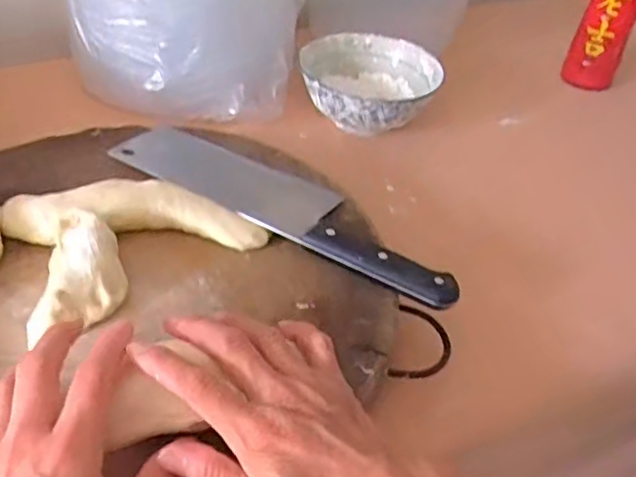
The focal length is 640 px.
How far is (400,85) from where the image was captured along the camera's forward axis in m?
0.709

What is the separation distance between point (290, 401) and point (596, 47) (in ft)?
2.142

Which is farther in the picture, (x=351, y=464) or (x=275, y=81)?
(x=275, y=81)

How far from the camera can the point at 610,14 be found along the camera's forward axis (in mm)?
761

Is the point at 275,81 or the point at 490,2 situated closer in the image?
the point at 275,81

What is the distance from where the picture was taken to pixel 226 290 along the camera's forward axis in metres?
0.430

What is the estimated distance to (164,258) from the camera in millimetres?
438

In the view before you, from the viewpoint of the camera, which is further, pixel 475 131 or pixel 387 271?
pixel 475 131

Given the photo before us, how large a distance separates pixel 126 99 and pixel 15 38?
27.7cm

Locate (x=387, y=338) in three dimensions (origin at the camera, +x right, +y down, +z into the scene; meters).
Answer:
(0.045, 0.065, 0.417)

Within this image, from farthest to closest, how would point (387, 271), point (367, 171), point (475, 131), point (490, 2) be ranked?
point (490, 2) > point (475, 131) > point (367, 171) > point (387, 271)

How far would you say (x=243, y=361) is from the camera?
0.327 metres

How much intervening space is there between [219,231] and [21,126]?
0.310m

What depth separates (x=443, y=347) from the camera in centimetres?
44.2

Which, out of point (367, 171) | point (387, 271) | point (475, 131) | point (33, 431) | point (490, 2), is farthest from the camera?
point (490, 2)

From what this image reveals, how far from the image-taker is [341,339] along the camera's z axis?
1.344ft

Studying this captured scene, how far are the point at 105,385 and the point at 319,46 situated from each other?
49.3 centimetres

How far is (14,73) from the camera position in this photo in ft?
2.081

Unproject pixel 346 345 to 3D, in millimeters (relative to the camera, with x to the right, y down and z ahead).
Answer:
(18, 68, 407)

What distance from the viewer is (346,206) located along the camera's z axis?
515mm

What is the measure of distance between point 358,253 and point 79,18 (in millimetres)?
393

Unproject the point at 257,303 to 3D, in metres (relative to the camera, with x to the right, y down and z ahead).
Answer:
(-0.041, 0.044, 0.427)
